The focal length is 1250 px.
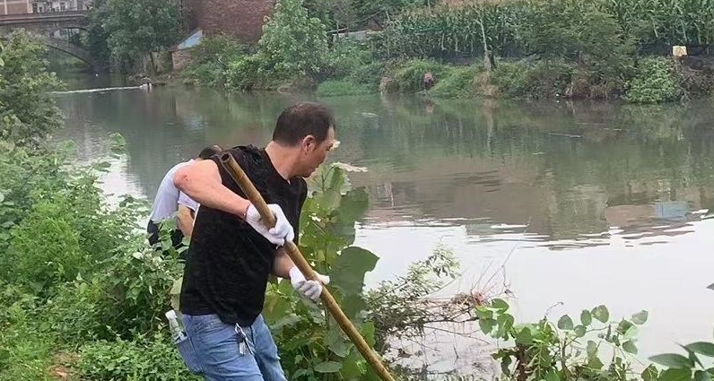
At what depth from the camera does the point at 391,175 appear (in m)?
23.0

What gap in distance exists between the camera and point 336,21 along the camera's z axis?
52851 millimetres

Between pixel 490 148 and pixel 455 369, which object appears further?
pixel 490 148

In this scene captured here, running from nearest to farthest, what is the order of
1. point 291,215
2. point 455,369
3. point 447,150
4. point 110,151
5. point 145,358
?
1. point 291,215
2. point 145,358
3. point 455,369
4. point 110,151
5. point 447,150

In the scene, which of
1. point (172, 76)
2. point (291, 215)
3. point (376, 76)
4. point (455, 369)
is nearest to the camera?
point (291, 215)

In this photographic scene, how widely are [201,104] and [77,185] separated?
33.4m

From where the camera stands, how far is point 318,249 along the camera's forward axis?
6.28 meters

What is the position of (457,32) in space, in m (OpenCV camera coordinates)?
(3.56, -5.70, 45.86)

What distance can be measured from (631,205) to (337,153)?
29.0 ft

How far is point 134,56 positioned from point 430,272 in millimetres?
54492

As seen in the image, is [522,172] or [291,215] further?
[522,172]

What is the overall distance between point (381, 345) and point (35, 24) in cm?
6311

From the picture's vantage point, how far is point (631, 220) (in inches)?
669

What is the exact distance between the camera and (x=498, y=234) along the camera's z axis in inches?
638

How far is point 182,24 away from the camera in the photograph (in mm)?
61143

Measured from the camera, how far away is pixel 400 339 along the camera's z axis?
30.8 feet

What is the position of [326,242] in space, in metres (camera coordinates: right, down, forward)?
(-0.16, 0.26, 6.26)

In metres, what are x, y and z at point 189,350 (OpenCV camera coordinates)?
(-0.56, 0.54, 4.18)

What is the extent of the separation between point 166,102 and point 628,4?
663 inches

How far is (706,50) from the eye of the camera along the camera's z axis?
3748cm

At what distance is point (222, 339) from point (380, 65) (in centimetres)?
4424

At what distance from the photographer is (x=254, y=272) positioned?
13.7 ft

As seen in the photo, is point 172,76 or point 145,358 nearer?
point 145,358
